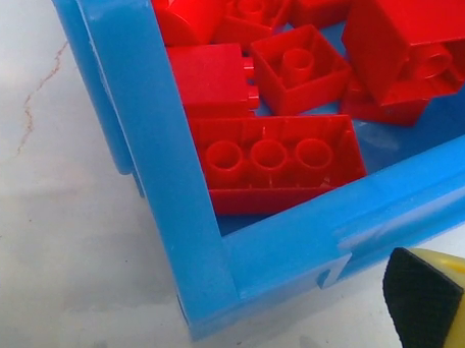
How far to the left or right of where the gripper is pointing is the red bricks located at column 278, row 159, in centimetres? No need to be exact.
3 centimetres to the right
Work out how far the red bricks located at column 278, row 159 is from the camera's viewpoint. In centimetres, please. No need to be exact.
14 centimetres
